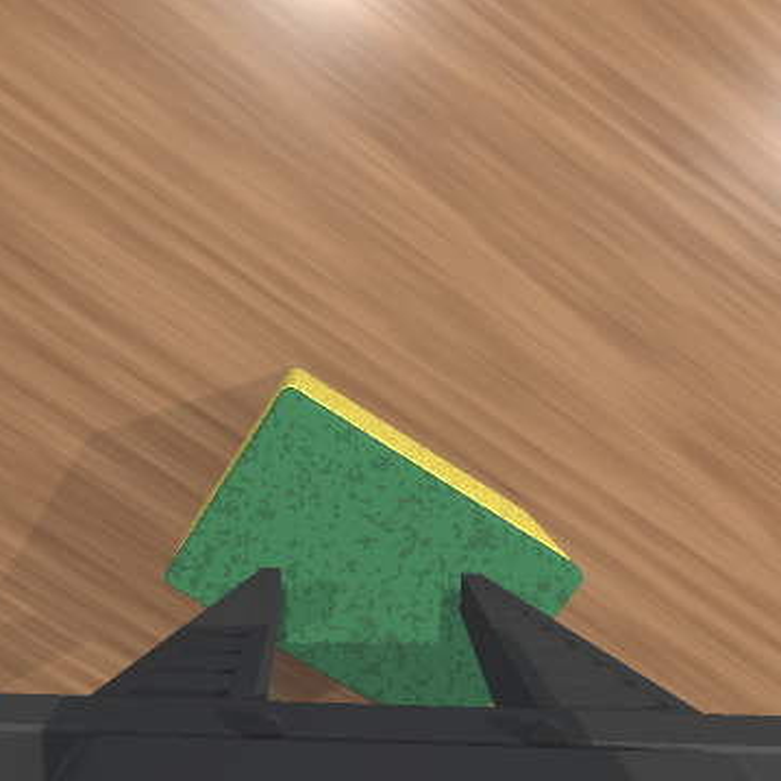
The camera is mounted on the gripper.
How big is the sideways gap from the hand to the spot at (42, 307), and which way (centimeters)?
Left by 9.8 cm.
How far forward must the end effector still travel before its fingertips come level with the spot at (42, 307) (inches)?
2.1 in.
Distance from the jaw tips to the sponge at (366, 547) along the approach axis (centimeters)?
1.8 cm.
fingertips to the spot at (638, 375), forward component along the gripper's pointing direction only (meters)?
0.058 m.
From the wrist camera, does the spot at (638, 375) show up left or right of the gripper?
Right.
